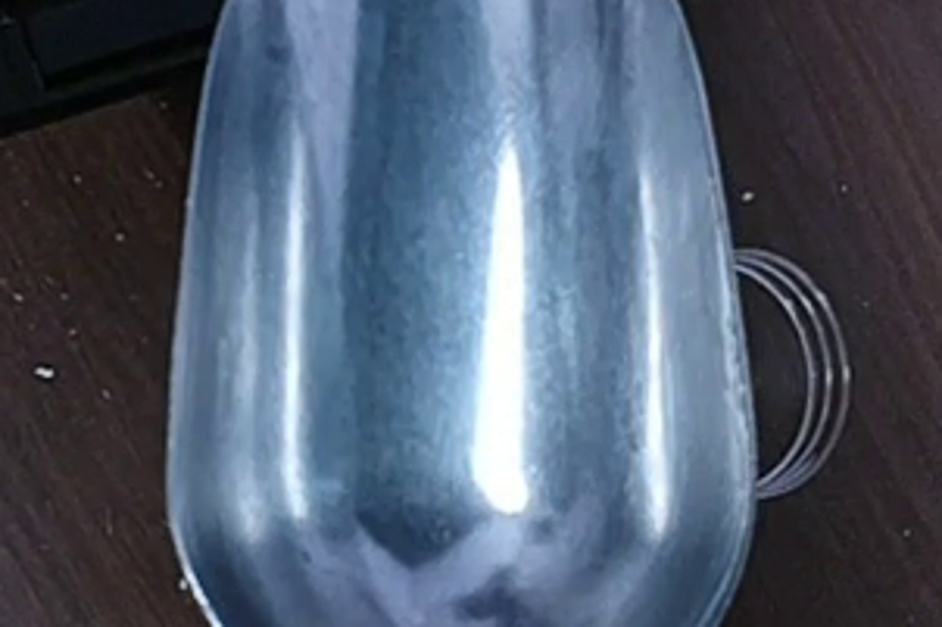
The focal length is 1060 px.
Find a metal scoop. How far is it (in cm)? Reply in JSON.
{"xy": [460, 435], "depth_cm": 11.1}
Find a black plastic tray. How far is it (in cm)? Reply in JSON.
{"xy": [45, 51], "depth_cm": 20.2}
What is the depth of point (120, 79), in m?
0.211
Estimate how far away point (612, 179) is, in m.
0.121
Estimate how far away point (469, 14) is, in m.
0.129
